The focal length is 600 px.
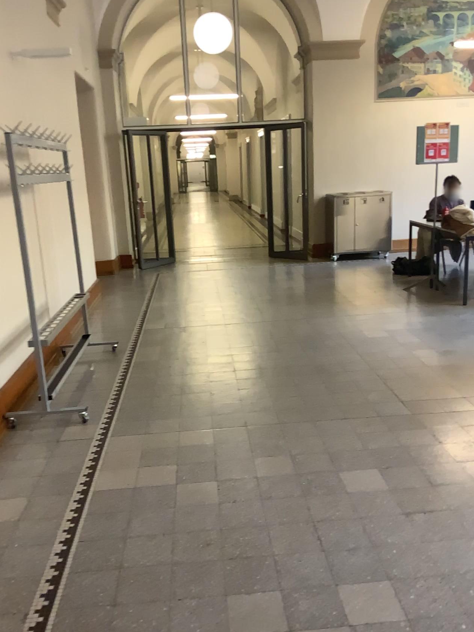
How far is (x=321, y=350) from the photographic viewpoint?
4824 mm

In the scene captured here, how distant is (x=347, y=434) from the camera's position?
11.1 feet

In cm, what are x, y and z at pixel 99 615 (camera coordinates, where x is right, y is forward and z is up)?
(-48, 210, -104)

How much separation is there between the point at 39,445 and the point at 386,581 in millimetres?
2056

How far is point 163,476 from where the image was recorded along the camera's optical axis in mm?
3017

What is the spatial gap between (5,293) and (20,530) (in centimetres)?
163

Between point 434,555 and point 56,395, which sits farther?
point 56,395

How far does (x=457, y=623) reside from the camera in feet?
6.53

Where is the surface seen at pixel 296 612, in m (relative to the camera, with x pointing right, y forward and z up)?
(0.21, 2.08, -1.02)

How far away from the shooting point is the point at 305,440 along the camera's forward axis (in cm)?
334

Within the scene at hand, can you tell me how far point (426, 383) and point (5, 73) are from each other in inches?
145

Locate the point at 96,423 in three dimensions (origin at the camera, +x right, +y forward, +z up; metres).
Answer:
(-0.86, 3.68, -0.66)

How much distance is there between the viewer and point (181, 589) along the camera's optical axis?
2208 mm

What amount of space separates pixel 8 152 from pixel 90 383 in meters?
1.81

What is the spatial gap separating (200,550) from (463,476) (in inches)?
51.0

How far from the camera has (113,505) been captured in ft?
9.11

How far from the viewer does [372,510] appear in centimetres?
263

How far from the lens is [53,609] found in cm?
214

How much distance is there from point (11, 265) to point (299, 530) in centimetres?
245
